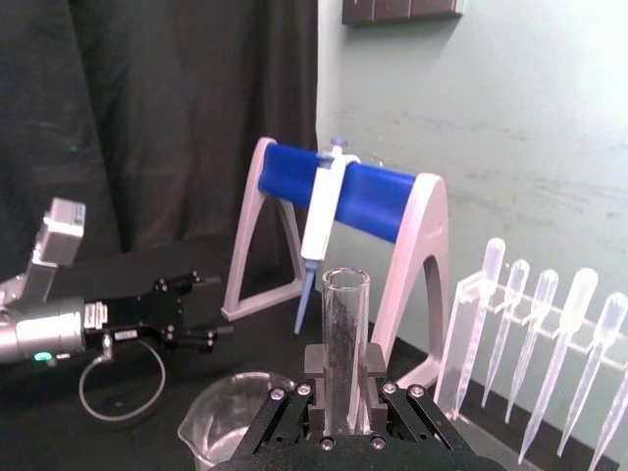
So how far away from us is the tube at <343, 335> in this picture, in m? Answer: About 0.140 meters.
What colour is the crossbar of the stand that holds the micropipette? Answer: Blue
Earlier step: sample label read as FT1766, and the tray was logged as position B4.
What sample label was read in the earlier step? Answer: The sample label was read as FT1766.
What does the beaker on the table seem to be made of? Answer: Clear glass or plastic
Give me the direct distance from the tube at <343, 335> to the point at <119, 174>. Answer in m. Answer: Approximately 0.758 meters.
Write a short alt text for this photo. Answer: Robot gripper at a lab bench with pipettes
